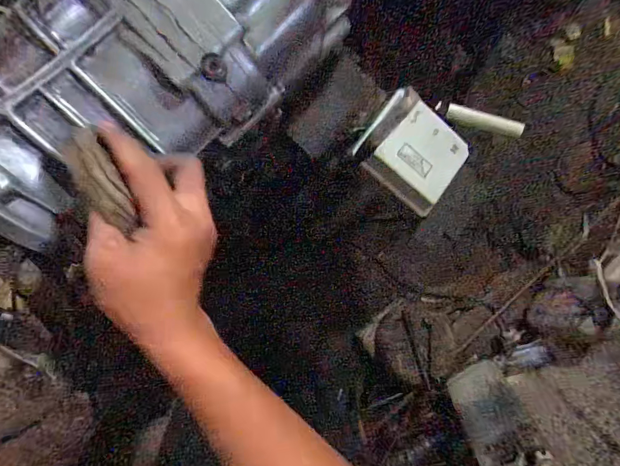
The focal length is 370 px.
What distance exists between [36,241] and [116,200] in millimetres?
99

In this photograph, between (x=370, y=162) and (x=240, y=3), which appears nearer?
(x=240, y=3)

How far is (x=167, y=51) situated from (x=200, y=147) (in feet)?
0.25

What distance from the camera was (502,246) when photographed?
36.7cm

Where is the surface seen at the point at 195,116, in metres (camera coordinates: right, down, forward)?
(-0.095, -0.097, 0.306)

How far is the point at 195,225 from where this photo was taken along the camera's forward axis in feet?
0.83

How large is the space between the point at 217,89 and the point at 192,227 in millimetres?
123

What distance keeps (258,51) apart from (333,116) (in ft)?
0.55

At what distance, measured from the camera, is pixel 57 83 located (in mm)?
272

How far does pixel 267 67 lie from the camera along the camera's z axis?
1.068 ft

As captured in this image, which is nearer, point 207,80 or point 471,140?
point 207,80

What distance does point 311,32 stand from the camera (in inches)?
14.06

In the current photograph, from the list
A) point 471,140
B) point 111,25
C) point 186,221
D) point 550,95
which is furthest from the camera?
point 471,140

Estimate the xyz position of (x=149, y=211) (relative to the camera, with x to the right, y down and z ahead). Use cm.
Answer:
(-10.2, -1.4, 23.2)

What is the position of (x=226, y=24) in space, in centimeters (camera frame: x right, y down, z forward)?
(-6.6, -16.4, 28.9)

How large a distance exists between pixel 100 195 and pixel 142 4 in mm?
154

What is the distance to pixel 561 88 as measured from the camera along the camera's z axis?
0.36 metres

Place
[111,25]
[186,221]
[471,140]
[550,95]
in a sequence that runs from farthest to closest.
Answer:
[471,140] → [550,95] → [111,25] → [186,221]

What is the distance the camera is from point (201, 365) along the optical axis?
26.1 cm

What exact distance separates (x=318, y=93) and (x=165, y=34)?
0.710 feet

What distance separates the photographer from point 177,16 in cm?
27.8

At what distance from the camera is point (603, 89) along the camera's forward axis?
0.31m
